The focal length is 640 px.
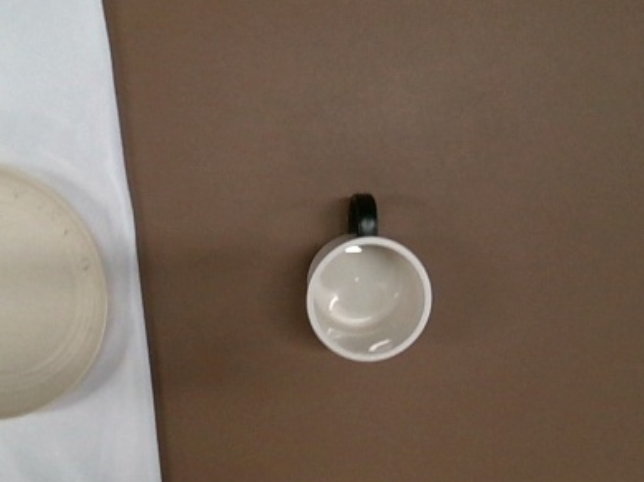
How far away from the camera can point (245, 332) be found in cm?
57.5

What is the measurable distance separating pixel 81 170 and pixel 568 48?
0.426 m

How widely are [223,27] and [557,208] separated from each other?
32.7cm

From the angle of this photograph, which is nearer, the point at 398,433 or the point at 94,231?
the point at 94,231

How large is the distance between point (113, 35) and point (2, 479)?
41.9 centimetres

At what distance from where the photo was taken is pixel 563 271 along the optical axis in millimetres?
585

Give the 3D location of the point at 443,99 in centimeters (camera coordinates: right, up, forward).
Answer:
(10.2, 11.9, 56.3)

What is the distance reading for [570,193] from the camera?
1.895 feet

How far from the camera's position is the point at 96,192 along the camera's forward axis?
54.9cm

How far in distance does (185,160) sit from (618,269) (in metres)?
0.395

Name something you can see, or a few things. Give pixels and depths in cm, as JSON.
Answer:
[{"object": "white mug", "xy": [369, 299], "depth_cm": 57.1}]

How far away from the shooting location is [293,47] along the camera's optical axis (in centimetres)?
55.1

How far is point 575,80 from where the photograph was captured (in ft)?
1.862

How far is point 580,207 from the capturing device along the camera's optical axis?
1.901ft

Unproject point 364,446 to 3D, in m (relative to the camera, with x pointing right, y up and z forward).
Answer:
(0.039, -0.194, 0.593)

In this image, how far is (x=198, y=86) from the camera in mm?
550

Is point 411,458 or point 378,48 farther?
point 411,458
